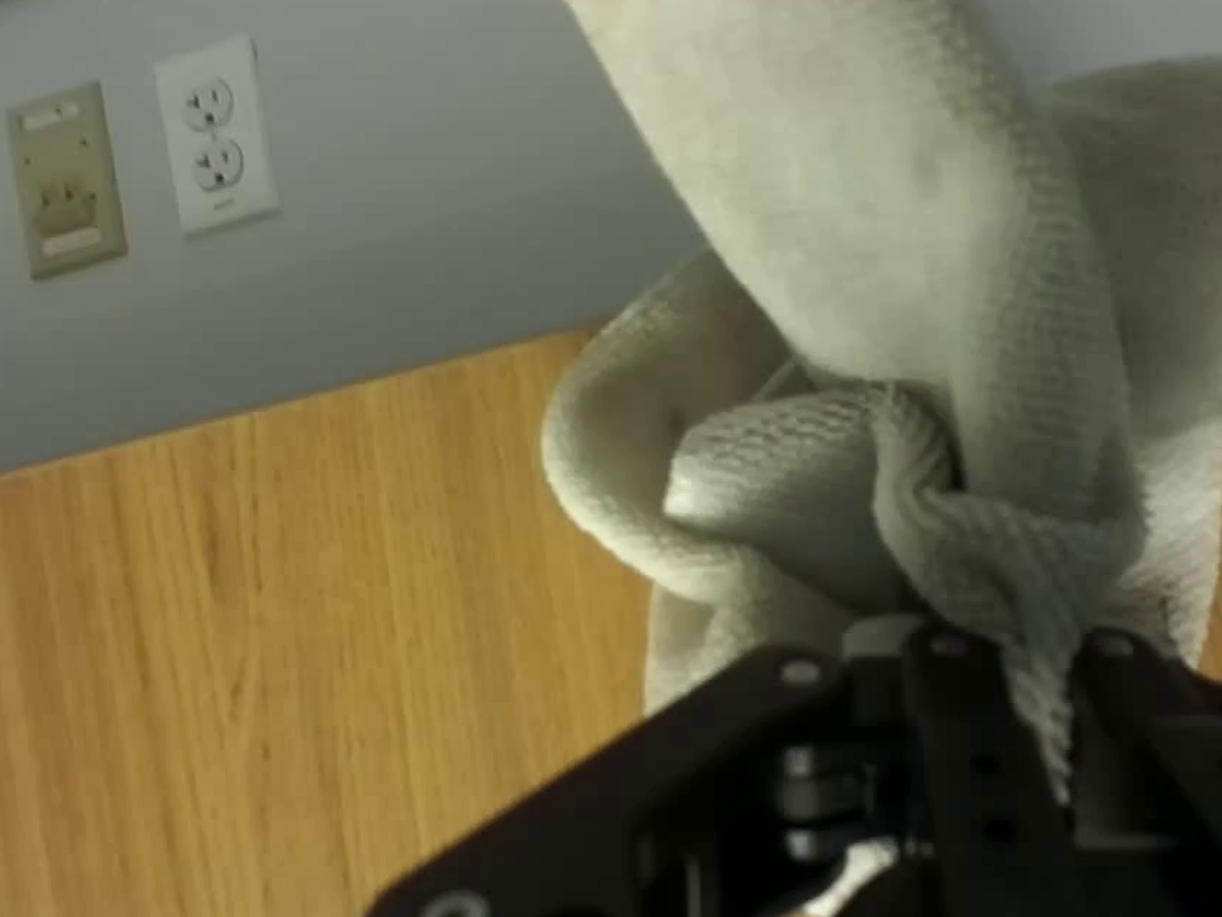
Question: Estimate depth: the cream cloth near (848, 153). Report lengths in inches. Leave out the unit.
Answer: 6

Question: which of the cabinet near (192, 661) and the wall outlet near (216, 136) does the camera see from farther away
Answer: wall outlet

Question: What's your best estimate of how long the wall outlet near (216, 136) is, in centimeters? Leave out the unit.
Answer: 12

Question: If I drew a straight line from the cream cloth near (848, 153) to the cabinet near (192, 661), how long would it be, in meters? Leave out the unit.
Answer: 0.19

